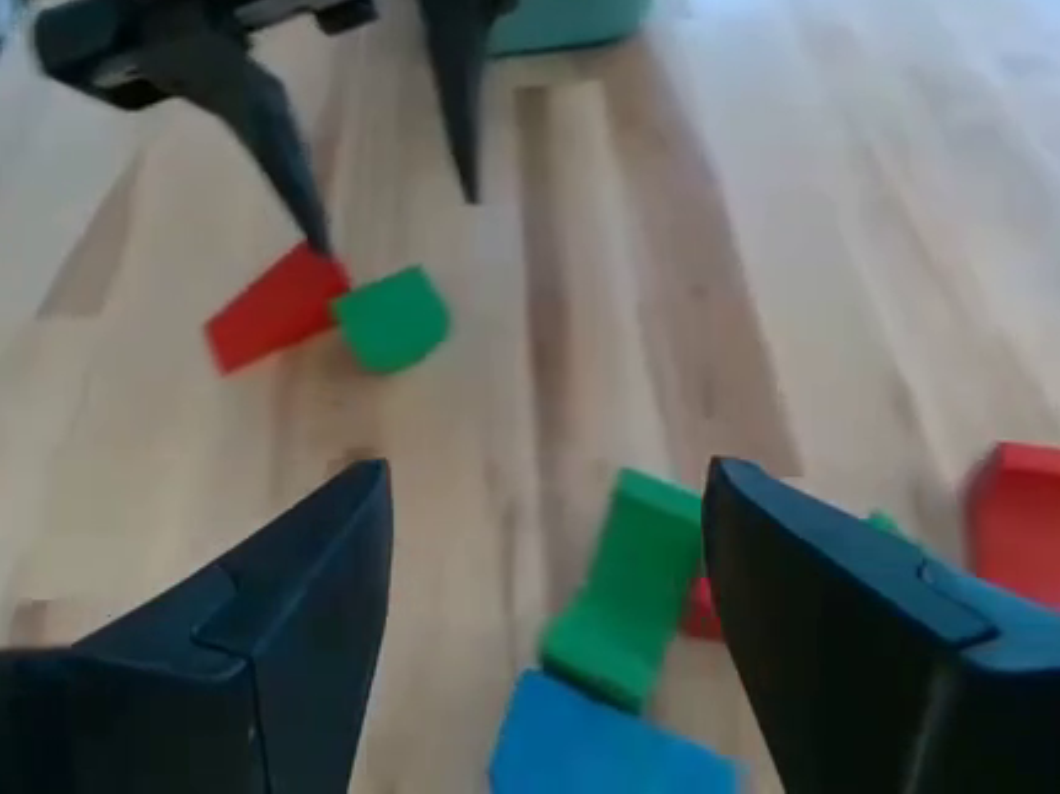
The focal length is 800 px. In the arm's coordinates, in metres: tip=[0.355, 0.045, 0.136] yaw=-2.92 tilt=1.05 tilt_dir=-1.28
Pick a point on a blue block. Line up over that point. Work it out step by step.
Blue block: at (576, 748)
Going straight down, the gripper lands at: (577, 738)
Offset right in the image: about 0.000 m
Offset up in the image: about -0.002 m
Image right, in the arm's axes = (cos(yaw), sin(yaw)) = (cos(-2.92), sin(-2.92)) = (-0.976, -0.220)
Image up, in the arm's axes = (-sin(yaw), cos(yaw)) = (0.220, -0.976)
Move = offset right * image right + offset up * image up = 0.000 * (-0.976, -0.220) + (-0.002) * (0.220, -0.976) = (0.000, 0.002) m
Target = tip + move = (0.355, 0.045) + (0.000, 0.002) = (0.355, 0.047) m
Length of the move = sqrt(0.000^2 + 0.002^2) = 0.002 m
Lined up before the move (within 0.02 m)? 0.002 < 0.02, so yes
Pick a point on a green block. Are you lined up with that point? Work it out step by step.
Green block: at (392, 313)
Going straight down, the gripper lands at: (577, 738)
Offset right in the image: about -0.059 m
Offset up in the image: about 0.149 m
Image right, in the arm's axes = (cos(yaw), sin(yaw)) = (cos(-2.92), sin(-2.92)) = (-0.976, -0.220)
Image up, in the arm's axes = (-sin(yaw), cos(yaw)) = (0.220, -0.976)
Move = offset right * image right + offset up * image up = -0.059 * (-0.976, -0.220) + 0.149 * (0.220, -0.976) = (0.090, -0.132) m
Target = tip + move = (0.355, 0.045) + (0.090, -0.132) = (0.445, -0.087) m
Length of the move = sqrt(0.090^2 + (-0.132)^2) = 0.160 m
Lined up (within 0.02 m)? 0.160 >= 0.02, so no
